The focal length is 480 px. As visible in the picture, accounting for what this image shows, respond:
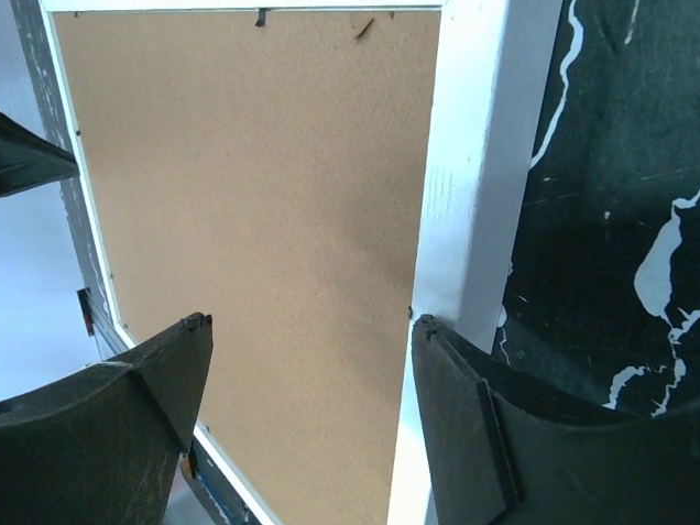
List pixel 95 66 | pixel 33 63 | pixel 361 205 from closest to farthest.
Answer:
1. pixel 361 205
2. pixel 95 66
3. pixel 33 63

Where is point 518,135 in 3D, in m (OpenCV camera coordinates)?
(0.045, -0.034, 0.129)

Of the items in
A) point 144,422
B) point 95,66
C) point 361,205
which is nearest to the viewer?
point 144,422

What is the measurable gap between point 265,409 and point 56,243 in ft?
2.02

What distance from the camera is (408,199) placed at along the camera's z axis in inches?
6.11

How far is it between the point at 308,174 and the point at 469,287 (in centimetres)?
8.3

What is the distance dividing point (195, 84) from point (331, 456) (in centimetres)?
20.1

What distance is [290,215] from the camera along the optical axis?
0.685 ft

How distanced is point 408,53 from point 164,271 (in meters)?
0.28

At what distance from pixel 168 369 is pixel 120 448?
2.6 centimetres

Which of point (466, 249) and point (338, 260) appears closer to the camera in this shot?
point (466, 249)

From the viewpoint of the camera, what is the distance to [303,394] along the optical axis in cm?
24.6

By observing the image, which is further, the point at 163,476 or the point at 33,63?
the point at 33,63

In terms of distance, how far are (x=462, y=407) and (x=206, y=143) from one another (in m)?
0.20

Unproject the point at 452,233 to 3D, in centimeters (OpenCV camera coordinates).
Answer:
(2.9, -0.8, 13.6)

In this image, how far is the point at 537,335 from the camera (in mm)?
153

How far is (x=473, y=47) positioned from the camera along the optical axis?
4.55 inches

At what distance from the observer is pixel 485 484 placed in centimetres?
7.9

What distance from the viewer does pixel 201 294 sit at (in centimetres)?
31.3

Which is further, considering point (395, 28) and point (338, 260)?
point (338, 260)

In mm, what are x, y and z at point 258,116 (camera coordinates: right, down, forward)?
(-40, -63, 205)

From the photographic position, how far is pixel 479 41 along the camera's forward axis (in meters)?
0.11

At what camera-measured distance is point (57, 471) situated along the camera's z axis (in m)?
0.06
